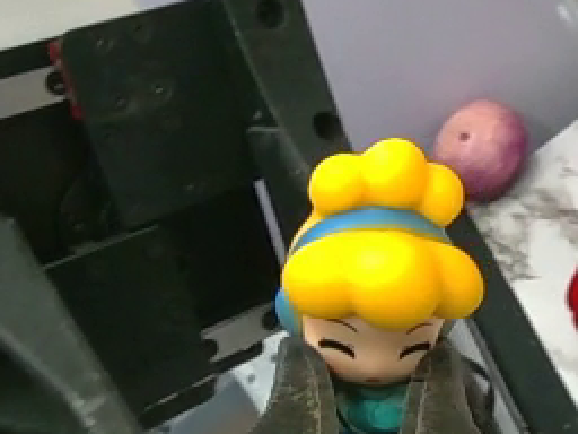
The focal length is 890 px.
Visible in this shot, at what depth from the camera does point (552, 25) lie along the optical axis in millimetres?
664

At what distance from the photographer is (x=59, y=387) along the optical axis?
173 millimetres

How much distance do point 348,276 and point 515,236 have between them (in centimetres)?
54.8

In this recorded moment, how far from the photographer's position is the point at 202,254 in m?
0.25

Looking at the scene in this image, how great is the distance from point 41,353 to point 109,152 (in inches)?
2.48

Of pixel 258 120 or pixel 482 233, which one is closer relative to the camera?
pixel 258 120

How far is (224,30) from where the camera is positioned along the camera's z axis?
0.746 feet

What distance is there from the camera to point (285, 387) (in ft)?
0.40

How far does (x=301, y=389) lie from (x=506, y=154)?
0.56 metres

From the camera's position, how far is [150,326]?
0.761 feet

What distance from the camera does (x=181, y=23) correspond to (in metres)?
0.23

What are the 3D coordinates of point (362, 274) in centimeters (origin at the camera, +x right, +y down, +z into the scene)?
(1.0, 0.8, 12.0)

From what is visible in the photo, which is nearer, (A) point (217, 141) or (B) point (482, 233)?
(A) point (217, 141)

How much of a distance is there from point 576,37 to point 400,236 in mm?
603

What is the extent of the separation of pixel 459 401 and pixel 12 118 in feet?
0.48

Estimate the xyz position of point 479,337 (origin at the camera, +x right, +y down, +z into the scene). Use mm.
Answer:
(136, 86, 620)

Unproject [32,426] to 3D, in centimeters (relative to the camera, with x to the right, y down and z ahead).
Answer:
(-5.4, 4.5, 19.6)

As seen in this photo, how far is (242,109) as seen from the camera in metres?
0.24

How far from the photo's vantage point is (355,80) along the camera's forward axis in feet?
2.21

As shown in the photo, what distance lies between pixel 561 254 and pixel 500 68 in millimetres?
163
